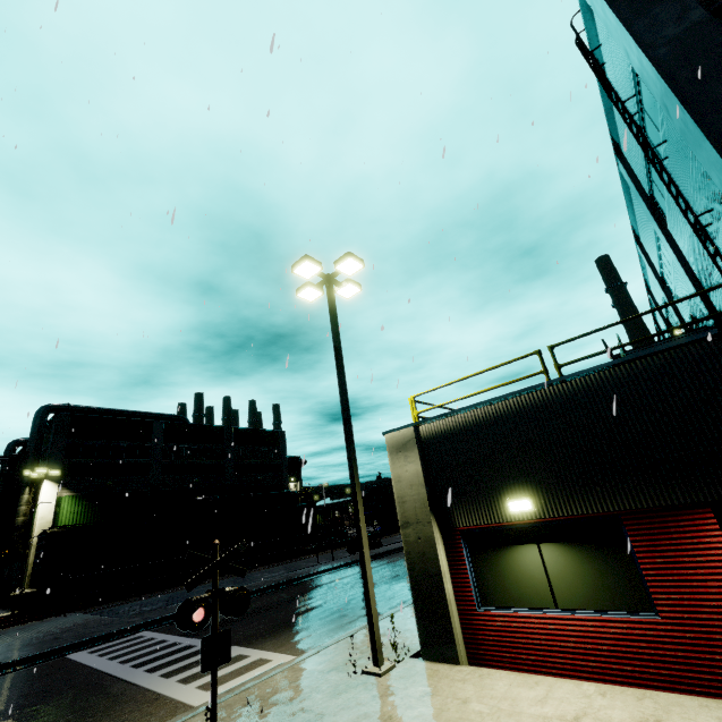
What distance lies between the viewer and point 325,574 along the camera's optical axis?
23.4 metres

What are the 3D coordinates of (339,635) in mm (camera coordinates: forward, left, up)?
(11122, 651, -8419)

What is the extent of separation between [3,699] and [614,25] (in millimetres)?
23169

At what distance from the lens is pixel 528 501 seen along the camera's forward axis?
7066mm

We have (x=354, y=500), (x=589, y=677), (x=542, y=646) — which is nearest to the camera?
(x=589, y=677)

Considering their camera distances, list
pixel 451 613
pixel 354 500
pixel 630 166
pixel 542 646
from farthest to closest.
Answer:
pixel 630 166, pixel 354 500, pixel 451 613, pixel 542 646

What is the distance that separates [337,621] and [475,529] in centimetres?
794

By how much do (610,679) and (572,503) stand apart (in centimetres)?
267

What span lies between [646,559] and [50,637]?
74.6 ft

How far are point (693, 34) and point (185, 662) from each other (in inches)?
765

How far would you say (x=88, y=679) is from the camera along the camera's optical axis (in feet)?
34.9

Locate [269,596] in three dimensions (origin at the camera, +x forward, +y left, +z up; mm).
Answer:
(19072, 4812, -12400)

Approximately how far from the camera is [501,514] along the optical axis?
750 cm

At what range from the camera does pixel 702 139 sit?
6.59 meters

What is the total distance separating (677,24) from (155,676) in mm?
19572

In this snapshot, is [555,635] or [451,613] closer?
[555,635]

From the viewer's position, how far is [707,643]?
5286 mm

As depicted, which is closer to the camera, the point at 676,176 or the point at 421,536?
the point at 421,536

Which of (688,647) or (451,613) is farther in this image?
(451,613)

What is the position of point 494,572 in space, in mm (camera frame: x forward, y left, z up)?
(7471, -2767, -4373)

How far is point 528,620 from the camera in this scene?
6.80 meters

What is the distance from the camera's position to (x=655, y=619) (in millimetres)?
5693

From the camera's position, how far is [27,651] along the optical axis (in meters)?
14.1
